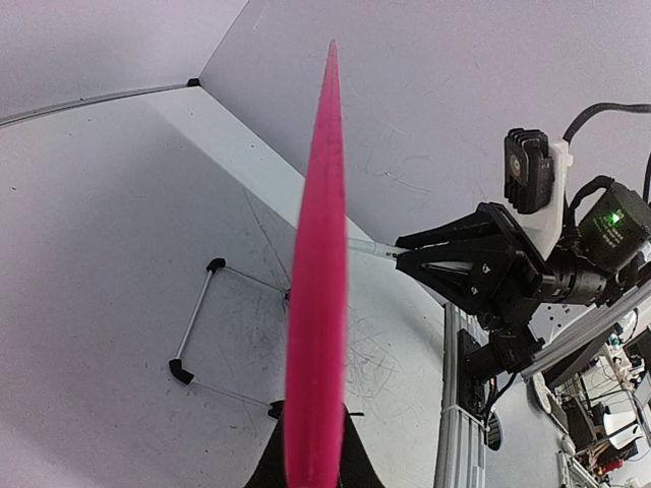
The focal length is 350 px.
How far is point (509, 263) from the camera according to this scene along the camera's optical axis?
0.716 ft

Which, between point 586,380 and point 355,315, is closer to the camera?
point 355,315

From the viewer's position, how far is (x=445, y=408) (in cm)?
47.7

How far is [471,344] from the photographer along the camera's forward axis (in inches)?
24.39

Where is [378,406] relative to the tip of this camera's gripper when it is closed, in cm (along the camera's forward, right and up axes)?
(30.8, 7.9, -16.3)

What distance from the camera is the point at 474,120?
0.56 m

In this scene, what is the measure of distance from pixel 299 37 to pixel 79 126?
0.43 meters

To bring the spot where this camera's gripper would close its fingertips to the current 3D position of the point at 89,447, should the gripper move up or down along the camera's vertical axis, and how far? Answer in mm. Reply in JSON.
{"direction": "down", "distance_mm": 103}

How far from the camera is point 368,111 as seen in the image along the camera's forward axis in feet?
2.02

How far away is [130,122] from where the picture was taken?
446mm

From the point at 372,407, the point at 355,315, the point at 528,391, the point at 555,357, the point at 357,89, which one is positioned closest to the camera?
the point at 372,407

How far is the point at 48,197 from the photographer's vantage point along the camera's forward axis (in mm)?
286

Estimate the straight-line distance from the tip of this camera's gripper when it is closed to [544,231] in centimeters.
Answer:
20.4

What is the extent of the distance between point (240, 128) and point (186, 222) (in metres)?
0.31

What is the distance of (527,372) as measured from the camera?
0.71 m

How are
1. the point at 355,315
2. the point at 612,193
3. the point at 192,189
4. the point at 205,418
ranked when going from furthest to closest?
the point at 355,315 → the point at 192,189 → the point at 205,418 → the point at 612,193

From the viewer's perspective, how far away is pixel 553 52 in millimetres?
460

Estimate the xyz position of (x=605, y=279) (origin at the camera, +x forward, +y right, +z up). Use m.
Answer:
(0.227, 0.251, -0.036)

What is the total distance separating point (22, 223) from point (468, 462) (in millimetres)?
634

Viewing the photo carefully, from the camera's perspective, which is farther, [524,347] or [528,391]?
[528,391]

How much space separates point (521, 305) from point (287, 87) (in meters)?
0.59

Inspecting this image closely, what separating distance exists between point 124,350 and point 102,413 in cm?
6.1

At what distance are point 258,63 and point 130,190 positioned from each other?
414 millimetres

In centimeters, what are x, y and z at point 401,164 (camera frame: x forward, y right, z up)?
(63.8, 16.1, 14.0)

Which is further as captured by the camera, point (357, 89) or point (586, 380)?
point (586, 380)

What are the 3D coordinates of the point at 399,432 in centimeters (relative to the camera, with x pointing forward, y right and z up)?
(39.0, 10.6, -25.1)

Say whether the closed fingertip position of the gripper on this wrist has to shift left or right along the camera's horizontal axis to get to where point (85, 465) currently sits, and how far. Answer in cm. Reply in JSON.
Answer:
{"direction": "left", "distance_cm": 16.8}
